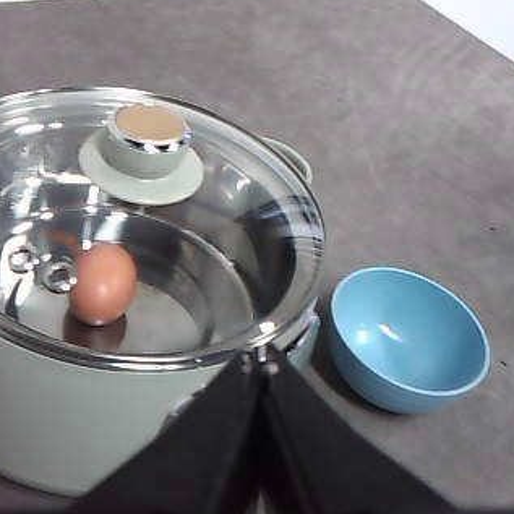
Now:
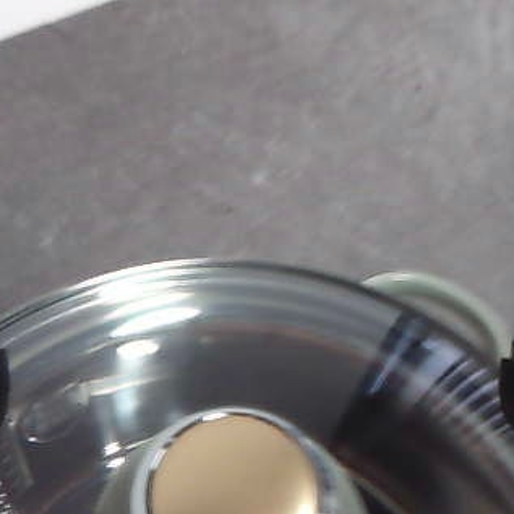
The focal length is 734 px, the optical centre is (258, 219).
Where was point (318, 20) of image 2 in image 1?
[285, 42]
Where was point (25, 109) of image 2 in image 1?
[63, 43]
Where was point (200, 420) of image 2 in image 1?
[142, 113]
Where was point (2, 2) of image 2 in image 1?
out of view
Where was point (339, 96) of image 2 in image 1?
[283, 90]
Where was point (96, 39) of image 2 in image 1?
[123, 14]
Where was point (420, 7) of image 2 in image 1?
[362, 53]
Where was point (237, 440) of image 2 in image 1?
[156, 121]
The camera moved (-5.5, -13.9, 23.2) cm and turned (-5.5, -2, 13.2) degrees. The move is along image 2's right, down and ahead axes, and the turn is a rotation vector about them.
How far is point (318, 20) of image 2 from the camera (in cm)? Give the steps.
Match in image 1: (285, 42)
Lens distortion: small
Without the rotation = (285, 42) rotated by (5.5, 2, -13.2) degrees = (261, -39)
Disparity in y = -39 - 20 = -59 px
Pixels from centre = -39 - 219 = -258 px
Depth = (focal length · move down - pixels from centre · move ahead) / disparity = (734 · (-13.9) - (-258) · 23.2) / (-59) = (-10202.6 - (-5985.6)) / (-59) = -4217 / (-59) = 71.5 cm
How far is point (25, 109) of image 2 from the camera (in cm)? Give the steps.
Match in image 1: (63, 43)
Lens distortion: small
Without the rotation = (63, 43) rotated by (5.5, 2, -13.2) degrees = (42, 17)
Disparity in y = 17 - 109 = -92 px
Pixels from centre = 17 - 219 = -202 px
Depth = (focal length · move down - pixels from centre · move ahead) / disparity = (734 · (-13.9) - (-202) · 23.2) / (-92) = (-10202.6 - (-4686.4)) / (-92) = -5516.2 / (-92) = 60.0 cm
